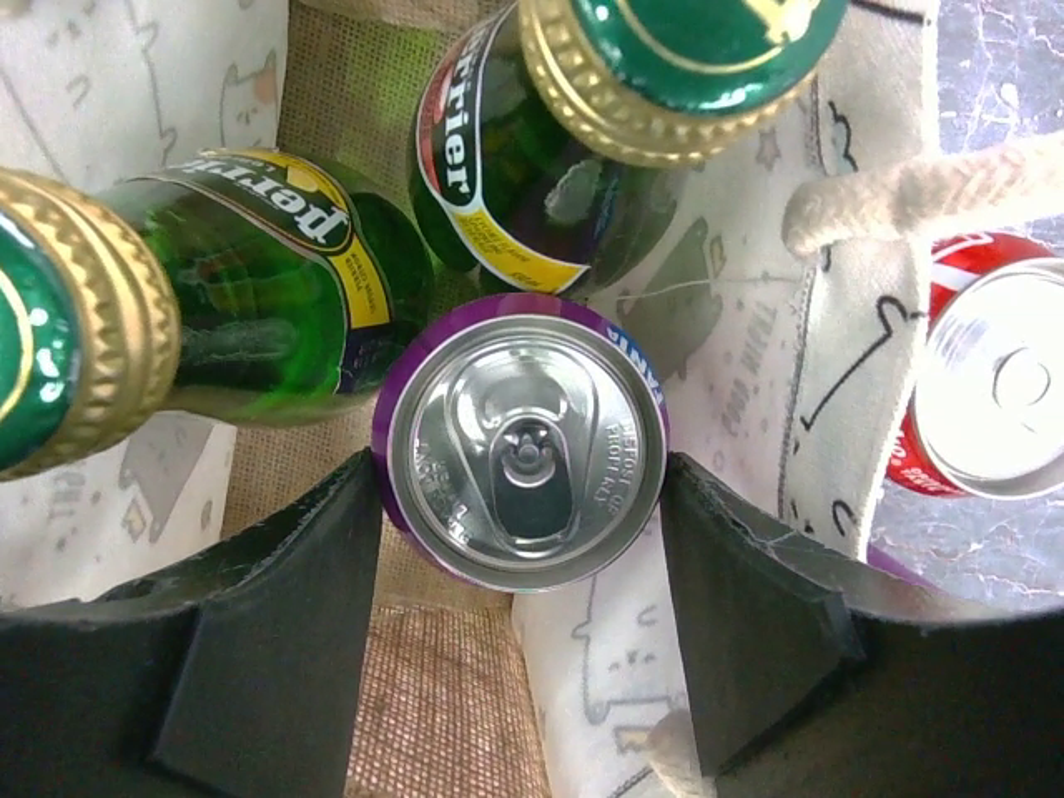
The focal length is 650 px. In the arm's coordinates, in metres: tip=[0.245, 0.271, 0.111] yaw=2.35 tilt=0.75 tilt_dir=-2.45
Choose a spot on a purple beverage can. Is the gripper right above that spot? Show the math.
Purple beverage can: at (524, 439)
Going straight down, the gripper lands at: (523, 474)
Offset right in the picture ≈ -0.001 m
Offset up in the picture ≈ 0.012 m
Picture right, in the arm's axes = (cos(yaw), sin(yaw)) = (cos(2.35), sin(2.35)) = (-0.703, 0.711)
Picture up, in the arm's axes = (-sin(yaw), cos(yaw)) = (-0.711, -0.703)
Move = offset right × picture right + offset up × picture up = -0.001 × (-0.703, 0.711) + 0.012 × (-0.711, -0.703) = (-0.008, -0.009) m
Goal = tip + move = (0.245, 0.271) + (-0.008, -0.009) = (0.237, 0.262) m
Distance to move = √((-0.008)² + (-0.009)²) = 0.012 m
Lined up (within 0.02 m)? 0.012 < 0.02, so yes
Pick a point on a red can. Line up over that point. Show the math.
Red can: at (990, 391)
Going straight down, the gripper lands at: (523, 474)
Offset right in the picture ≈ 0.101 m
Offset up in the picture ≈ 0.020 m
Picture right, in the arm's axes = (cos(yaw), sin(yaw)) = (cos(2.35), sin(2.35)) = (-0.703, 0.711)
Picture up, in the arm's axes = (-sin(yaw), cos(yaw)) = (-0.711, -0.703)
Move = offset right × picture right + offset up × picture up = 0.101 × (-0.703, 0.711) + 0.020 × (-0.711, -0.703) = (-0.085, 0.058) m
Goal = tip + move = (0.245, 0.271) + (-0.085, 0.058) = (0.160, 0.329) m
Distance to move = √((-0.085)² + 0.058²) = 0.103 m
Lined up before the move (within 0.02 m)? 0.103 ≥ 0.02, so no
